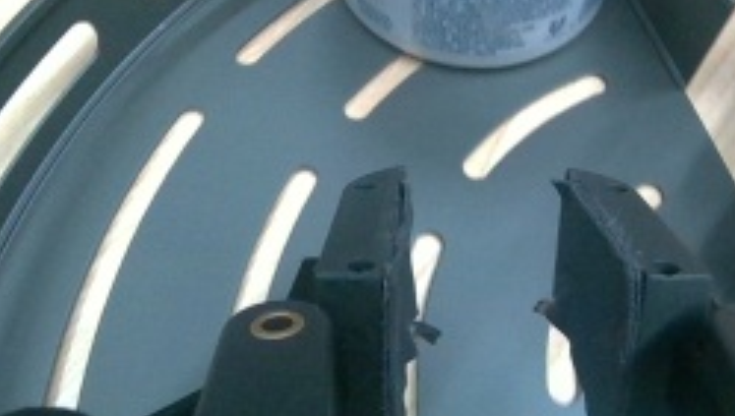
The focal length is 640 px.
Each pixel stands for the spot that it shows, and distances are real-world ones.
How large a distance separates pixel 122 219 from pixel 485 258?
0.325 feet

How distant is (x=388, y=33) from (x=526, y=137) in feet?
0.176

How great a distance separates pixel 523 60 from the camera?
0.633 ft

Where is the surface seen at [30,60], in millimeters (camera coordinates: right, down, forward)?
(-86, -38, 171)

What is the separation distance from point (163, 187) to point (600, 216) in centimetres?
13.1

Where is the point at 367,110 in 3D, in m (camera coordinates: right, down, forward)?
(0.000, -0.029, 0.193)

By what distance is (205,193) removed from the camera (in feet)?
0.598

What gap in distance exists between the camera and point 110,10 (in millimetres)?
189

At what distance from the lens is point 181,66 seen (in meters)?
0.203

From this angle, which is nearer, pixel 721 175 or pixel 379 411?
pixel 379 411

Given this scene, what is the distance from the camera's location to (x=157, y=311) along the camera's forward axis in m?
0.167

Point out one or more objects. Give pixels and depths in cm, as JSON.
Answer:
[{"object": "black corner shelf", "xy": [166, 237], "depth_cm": 17.7}]

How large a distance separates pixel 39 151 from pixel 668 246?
0.168 meters

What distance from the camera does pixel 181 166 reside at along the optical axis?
0.187m

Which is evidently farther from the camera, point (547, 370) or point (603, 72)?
point (603, 72)

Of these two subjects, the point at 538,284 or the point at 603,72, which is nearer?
the point at 538,284

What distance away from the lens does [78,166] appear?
18.7cm

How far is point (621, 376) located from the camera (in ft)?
0.252
